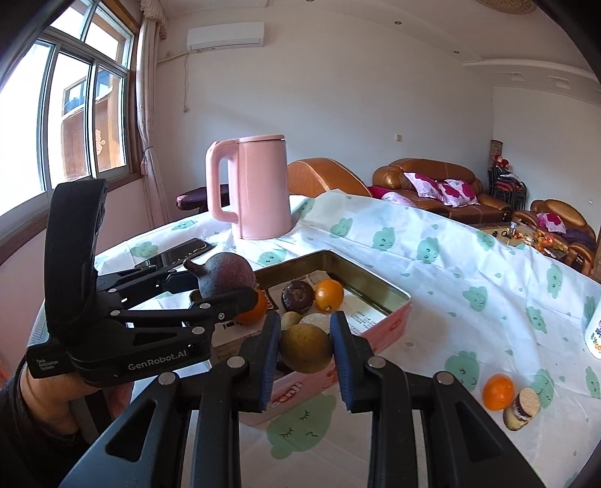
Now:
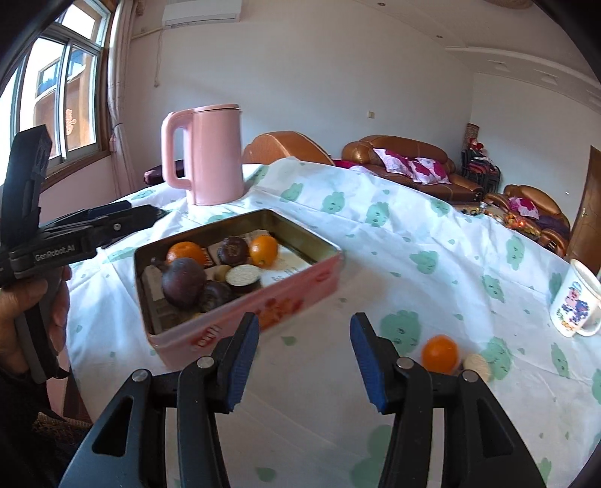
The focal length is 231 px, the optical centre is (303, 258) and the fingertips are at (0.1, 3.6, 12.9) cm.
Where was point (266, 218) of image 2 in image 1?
[326, 259]
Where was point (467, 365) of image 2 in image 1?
[521, 400]
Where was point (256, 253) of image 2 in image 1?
[323, 299]
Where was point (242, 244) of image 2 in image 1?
[307, 289]
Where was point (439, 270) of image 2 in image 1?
[489, 306]
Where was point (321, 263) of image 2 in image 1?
[395, 312]
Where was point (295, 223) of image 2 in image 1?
[356, 264]
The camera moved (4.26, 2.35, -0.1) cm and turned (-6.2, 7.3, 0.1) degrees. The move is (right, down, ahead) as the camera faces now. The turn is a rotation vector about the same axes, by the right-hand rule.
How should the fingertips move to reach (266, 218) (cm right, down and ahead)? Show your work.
Same point in image 1: (326, 259)
Lens distortion: small
With the camera's turn undone = (326, 259) rotated by (6.2, -7.3, -0.1) degrees = (296, 234)
Shift in x = 296 - 266 = 30 px
Pixels from centre = 296 - 303 = -7 px
Depth = (focal length · move right - pixels from centre · move ahead) / shift = (231 · 4.26 - (-7) · (-0.1)) / 30 = (984.06 - 0.7) / 30 = 983.36 / 30 = 32.8 cm
Right of the camera = (x - centre x) · depth / focal length = (266 - 303) · 32.8 / 231 = -5.3 cm
Down from the camera = (y - centre y) · depth / focal length = (218 - 258) · 32.8 / 231 = -5.7 cm
From the fingertips = (right, down, depth) - fingertips = (-5.3, -5.7, 32.8) - (0.1, 3.6, 12.9) = (-5.4, -9.3, 19.9) cm
Between the fingers? no
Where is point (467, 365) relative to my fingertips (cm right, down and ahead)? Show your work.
Same point in image 1: (521, 400)
Lens distortion: too large to triangulate
Depth ≈ 13.5 cm
Right of the camera ≈ 13.1 cm
Down from the camera ≈ 8.6 cm
From the fingertips = (right, down, depth) - fingertips = (13.1, 8.6, 13.5) - (0.1, 3.6, 12.9) = (13.0, 5.0, 0.6) cm
Between the fingers? no
